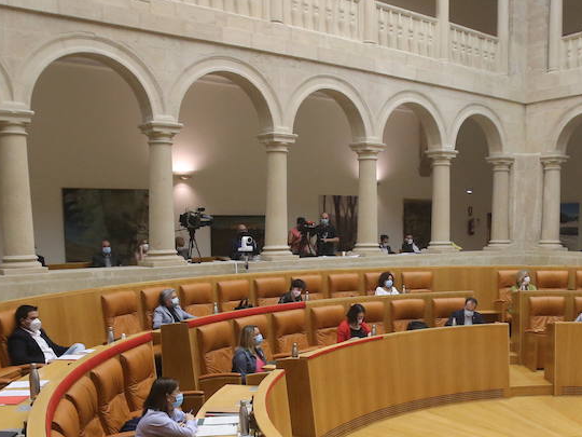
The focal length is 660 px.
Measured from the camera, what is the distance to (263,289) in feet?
34.2

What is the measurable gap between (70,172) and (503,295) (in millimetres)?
8886

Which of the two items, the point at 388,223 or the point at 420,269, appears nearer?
the point at 420,269

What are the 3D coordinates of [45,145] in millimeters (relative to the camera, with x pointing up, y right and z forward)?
(1320, -4724, 13466)

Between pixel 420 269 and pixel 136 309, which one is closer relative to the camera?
pixel 136 309

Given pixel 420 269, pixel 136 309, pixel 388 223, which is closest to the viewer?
pixel 136 309

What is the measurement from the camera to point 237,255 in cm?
1315

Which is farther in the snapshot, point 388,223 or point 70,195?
point 388,223

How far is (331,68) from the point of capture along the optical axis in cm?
1287

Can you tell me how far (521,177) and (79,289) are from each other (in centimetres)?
1090

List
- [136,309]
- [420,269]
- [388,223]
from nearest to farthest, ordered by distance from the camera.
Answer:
[136,309] < [420,269] < [388,223]

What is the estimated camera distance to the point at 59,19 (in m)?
10.1

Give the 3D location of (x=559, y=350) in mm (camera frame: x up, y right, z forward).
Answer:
(-1712, 3484, 8106)

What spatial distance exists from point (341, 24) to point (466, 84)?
3.45m

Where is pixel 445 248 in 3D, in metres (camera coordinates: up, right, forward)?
(-0.72, 3.46, 14.38)

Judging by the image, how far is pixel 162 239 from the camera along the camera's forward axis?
1095 cm

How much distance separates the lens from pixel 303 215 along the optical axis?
654 inches

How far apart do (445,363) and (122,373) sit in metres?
3.85

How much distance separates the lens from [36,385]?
5.16 m

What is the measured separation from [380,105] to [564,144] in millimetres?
5160

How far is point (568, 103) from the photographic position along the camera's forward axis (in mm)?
15279

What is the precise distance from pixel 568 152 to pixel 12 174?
16.4m

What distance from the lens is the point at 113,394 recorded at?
5350 mm
